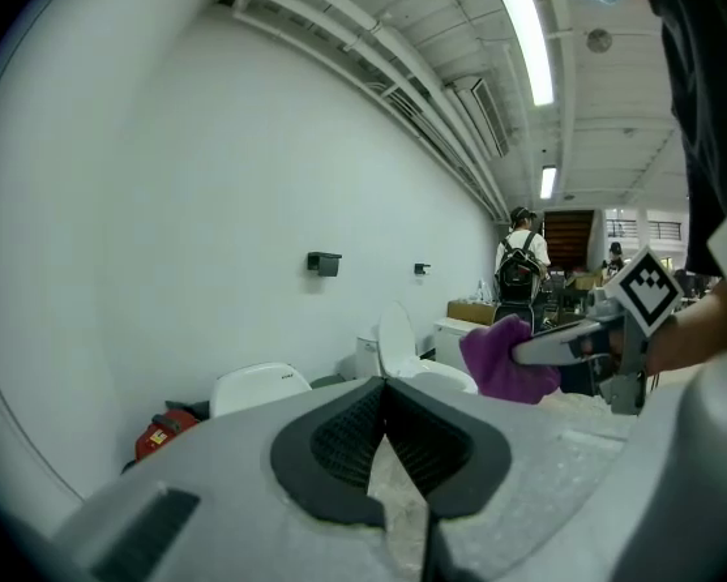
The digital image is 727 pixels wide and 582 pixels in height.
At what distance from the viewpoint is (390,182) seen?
158.4 cm

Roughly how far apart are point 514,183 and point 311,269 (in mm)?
4148

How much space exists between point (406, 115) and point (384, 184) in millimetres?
916

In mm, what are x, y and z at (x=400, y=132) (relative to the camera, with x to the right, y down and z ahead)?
(330, -1586, 1606)

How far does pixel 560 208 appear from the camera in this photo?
3.108 meters

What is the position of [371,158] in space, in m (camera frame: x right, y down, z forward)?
(0.043, -1.068, 1.399)

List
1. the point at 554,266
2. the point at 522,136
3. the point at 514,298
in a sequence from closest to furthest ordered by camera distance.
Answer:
the point at 514,298
the point at 522,136
the point at 554,266

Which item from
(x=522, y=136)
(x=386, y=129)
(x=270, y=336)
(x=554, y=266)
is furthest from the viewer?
(x=554, y=266)

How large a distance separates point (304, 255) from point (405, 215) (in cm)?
109.6

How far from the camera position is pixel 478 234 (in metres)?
3.465

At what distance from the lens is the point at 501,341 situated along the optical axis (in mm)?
186

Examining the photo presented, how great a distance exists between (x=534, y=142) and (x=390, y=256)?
2723 mm

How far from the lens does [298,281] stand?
112.5 centimetres

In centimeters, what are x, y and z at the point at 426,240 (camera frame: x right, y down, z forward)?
(68.8, -55.9, 205.8)

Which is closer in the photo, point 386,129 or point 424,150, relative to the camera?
point 386,129

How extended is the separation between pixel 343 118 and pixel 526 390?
175.4cm

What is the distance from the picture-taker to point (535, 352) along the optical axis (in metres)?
0.156

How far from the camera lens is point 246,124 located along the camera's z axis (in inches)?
30.68

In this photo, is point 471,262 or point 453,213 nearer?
point 453,213

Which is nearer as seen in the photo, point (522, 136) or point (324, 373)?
point (324, 373)

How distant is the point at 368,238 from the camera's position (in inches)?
57.90

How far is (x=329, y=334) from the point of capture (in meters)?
1.302

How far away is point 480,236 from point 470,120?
8.732 feet
